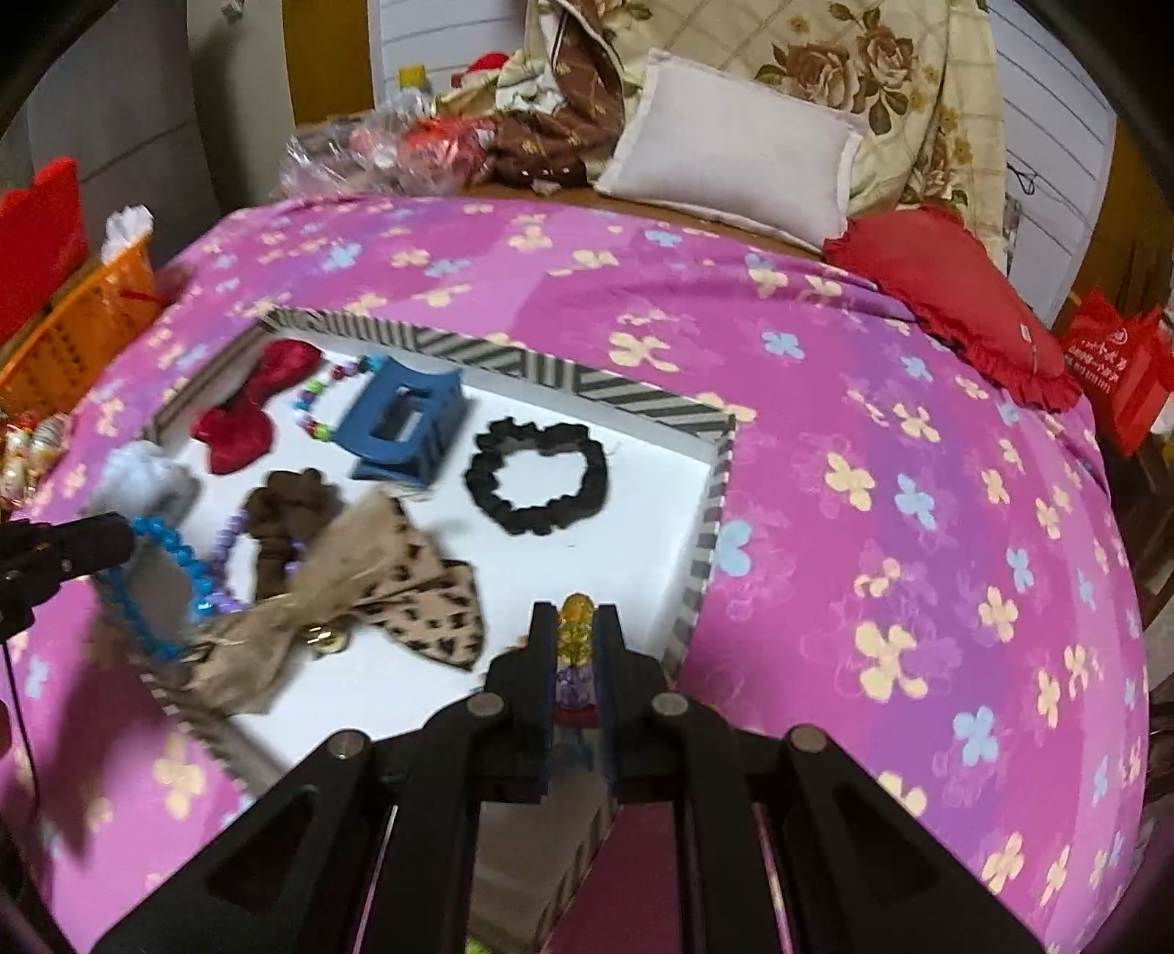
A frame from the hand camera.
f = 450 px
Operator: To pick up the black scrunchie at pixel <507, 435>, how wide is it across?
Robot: 2.6 inches.
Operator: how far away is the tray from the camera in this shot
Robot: 7.5 inches.
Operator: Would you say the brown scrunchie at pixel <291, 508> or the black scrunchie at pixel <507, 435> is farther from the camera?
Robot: The black scrunchie.
